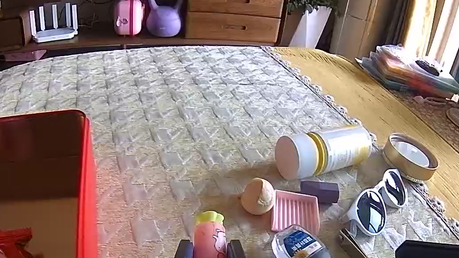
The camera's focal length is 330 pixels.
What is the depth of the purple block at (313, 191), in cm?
32.2
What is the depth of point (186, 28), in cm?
156.5
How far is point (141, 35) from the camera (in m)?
1.575
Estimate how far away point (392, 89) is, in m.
0.579
